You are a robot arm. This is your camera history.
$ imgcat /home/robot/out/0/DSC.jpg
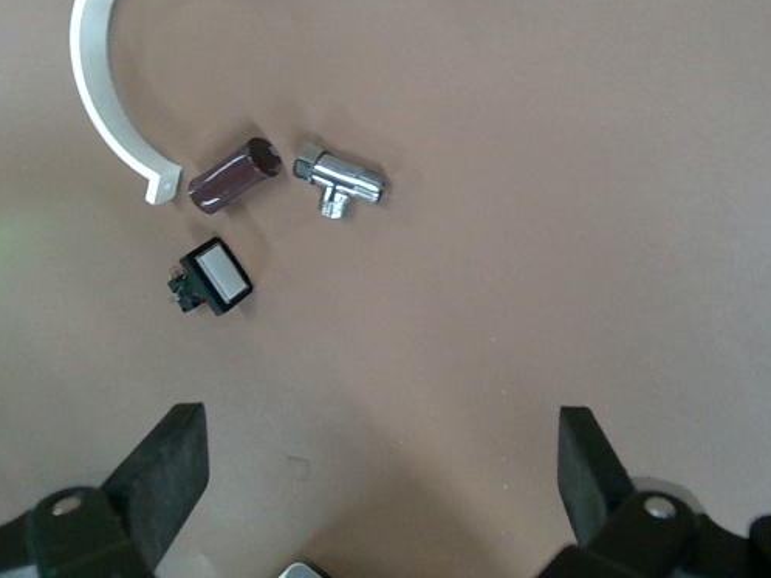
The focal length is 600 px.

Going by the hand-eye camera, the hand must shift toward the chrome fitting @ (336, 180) up.
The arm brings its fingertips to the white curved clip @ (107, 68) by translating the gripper 214 millimetres to the left, 141 millimetres up and 276 millimetres forward.
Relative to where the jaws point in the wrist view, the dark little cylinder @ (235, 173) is 68 millimetres up.
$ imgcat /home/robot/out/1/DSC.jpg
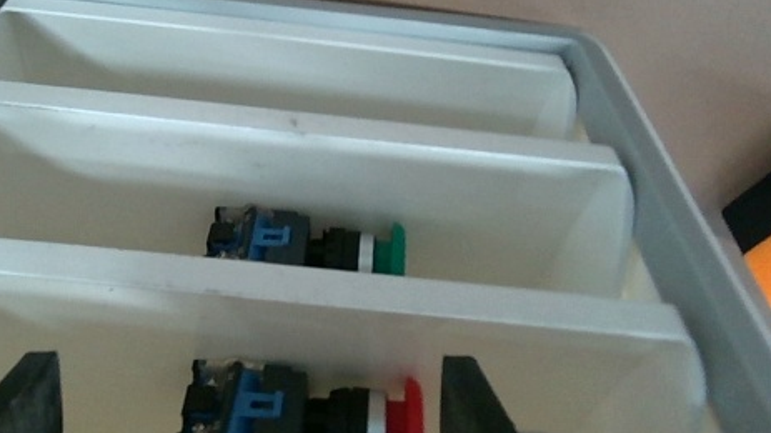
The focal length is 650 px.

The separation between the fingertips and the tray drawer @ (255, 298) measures 28 millimetres.
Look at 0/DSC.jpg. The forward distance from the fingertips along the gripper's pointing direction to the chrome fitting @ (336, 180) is 227 millimetres.
